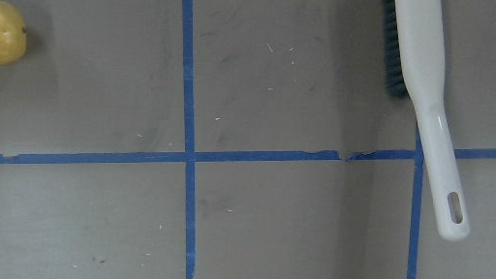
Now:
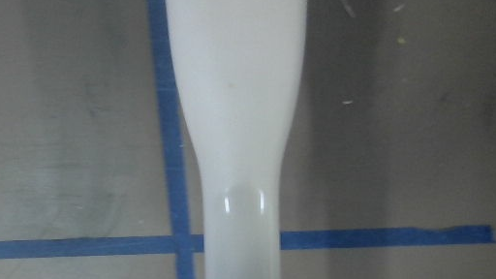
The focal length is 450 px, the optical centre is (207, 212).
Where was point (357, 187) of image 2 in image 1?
[275, 130]
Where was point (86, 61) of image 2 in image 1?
[150, 64]
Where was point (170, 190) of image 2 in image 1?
[186, 128]
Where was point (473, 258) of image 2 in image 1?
[331, 167]
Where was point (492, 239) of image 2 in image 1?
[338, 158]
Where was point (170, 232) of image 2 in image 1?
[184, 151]
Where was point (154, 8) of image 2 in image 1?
[184, 43]
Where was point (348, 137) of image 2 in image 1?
[270, 105]
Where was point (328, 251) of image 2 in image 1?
[262, 162]
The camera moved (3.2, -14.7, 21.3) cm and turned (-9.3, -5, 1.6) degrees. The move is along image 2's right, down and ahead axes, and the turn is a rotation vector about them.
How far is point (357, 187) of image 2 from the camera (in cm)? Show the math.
In image 1: (275, 130)
Lens distortion: small
With the camera's turn undone = (275, 130) rotated by (9.3, 5, -1.6) degrees = (316, 47)
Shift in y = 47 - 187 = -140 px
Pixels from centre = 47 - 212 = -165 px
Depth = (focal length · move down - pixels from centre · move ahead) / shift = (450 · (-14.7) - (-165) · 21.3) / (-140) = (-6615 - (-3514.5)) / (-140) = -3100.5 / (-140) = 22.1 cm
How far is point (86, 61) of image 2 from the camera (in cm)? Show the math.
In image 1: (150, 64)
Lens distortion: small
With the camera's turn undone = (150, 64) rotated by (9.3, 5, -1.6) degrees = (182, -19)
Shift in x = 182 - 86 = 96 px
Pixels from centre = 182 - 207 = -25 px
Depth = (focal length · move right - pixels from centre · move ahead) / shift = (450 · 3.2 - (-25) · 21.3) / 96 = (1440 - (-532.5)) / 96 = 1972.5 / 96 = 20.5 cm
